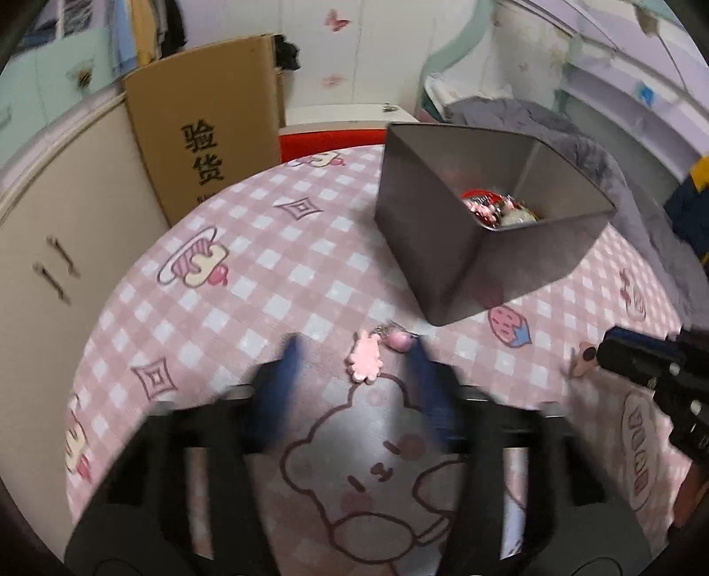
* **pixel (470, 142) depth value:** 16.0 cm
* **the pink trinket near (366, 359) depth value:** 12.3 cm
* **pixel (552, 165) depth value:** 16.5 cm
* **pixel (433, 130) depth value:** 14.4 cm
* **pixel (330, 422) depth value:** 10.4 cm
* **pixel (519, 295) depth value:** 14.8 cm
